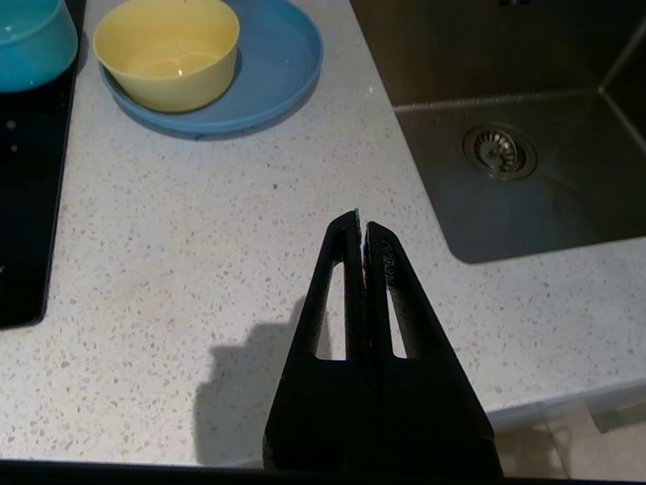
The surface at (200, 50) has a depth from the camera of 408 mm.
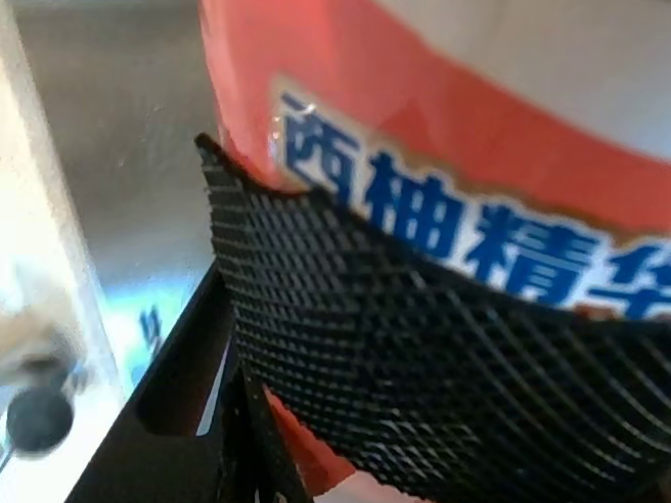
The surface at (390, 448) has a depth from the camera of 72 mm.
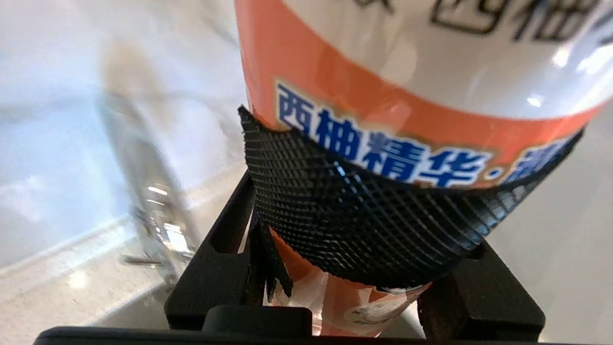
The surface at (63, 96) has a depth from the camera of 320 mm.
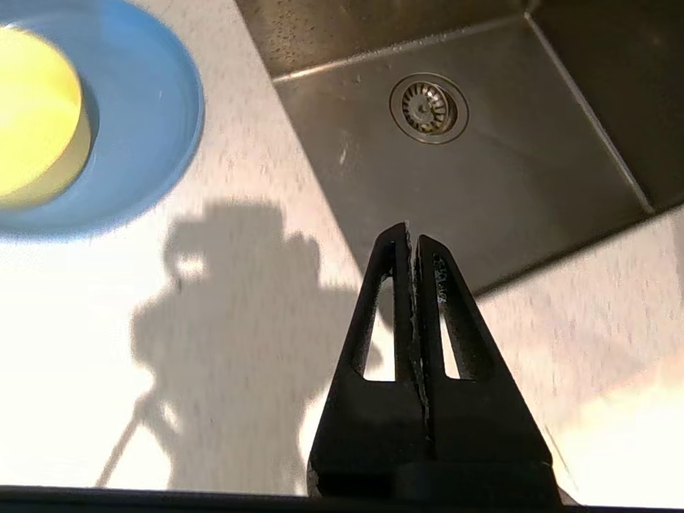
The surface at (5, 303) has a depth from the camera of 303 mm.
